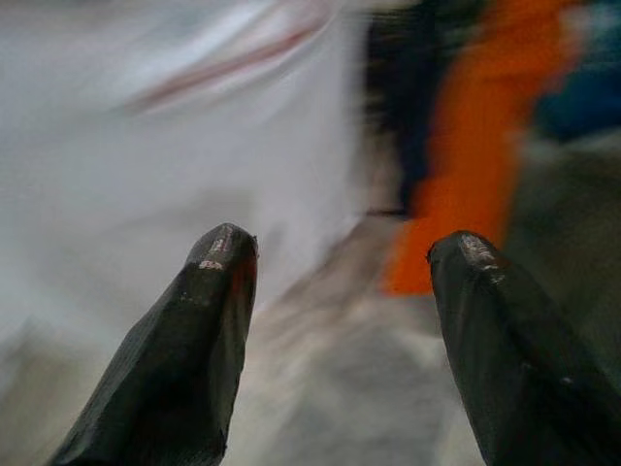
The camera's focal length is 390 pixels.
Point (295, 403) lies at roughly 840 millimeters from the camera.
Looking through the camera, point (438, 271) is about 92 millimeters away.
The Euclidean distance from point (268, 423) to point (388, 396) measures 264 millimeters.
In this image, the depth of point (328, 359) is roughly 907 millimeters.
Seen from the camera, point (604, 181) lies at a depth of 732 millimeters.
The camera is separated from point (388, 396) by 855 millimeters.
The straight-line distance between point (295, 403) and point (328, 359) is 123 millimeters.
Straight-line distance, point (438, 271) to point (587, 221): 840 millimeters.
